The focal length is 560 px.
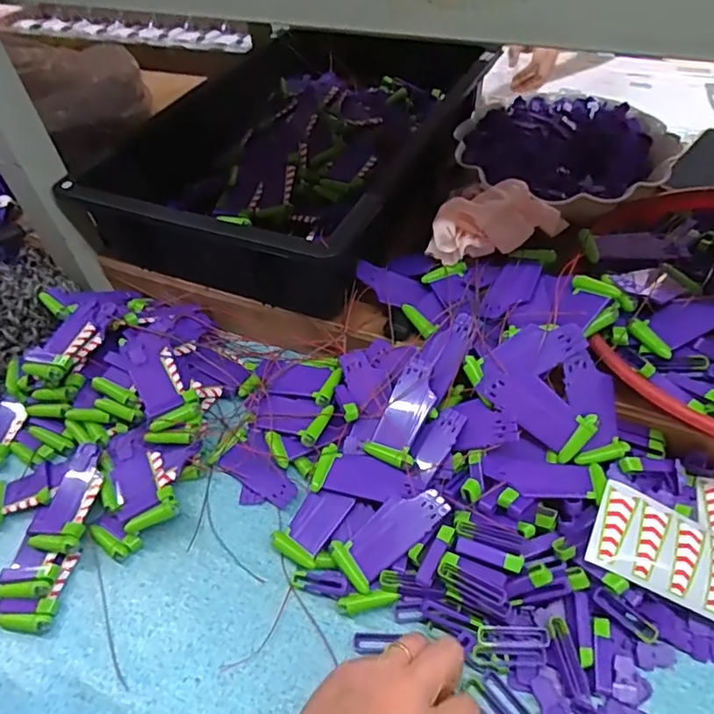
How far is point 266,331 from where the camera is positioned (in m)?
0.571

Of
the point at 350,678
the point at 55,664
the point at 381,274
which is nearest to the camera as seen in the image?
the point at 350,678

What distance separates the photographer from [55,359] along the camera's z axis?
490mm

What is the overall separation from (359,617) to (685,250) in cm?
41.8

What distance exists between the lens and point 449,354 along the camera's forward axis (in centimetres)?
46.5

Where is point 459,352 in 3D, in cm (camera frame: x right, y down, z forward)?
(8.4, -0.4, 46.2)

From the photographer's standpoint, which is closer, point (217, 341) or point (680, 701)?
point (680, 701)

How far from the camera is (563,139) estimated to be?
596mm

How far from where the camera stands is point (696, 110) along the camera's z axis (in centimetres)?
86.6

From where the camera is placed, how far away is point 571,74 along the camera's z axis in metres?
0.969

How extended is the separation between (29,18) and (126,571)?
3.849 ft

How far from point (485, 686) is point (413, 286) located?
31.4 cm

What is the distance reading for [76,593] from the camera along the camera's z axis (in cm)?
43.3

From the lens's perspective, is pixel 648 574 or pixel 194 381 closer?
pixel 648 574

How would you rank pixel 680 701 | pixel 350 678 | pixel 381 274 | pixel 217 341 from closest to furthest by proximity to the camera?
1. pixel 350 678
2. pixel 680 701
3. pixel 381 274
4. pixel 217 341

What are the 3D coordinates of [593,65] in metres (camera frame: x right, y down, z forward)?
(0.411, -0.507, 0.978)

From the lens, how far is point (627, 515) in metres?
0.386

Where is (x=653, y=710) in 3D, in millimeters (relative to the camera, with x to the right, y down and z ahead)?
(187, 224, 356)

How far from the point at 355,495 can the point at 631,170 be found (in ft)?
1.410

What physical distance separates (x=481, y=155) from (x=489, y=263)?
0.481 feet

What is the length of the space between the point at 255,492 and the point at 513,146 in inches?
16.79

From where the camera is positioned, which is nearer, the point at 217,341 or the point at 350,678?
the point at 350,678

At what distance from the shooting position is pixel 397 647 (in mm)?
338
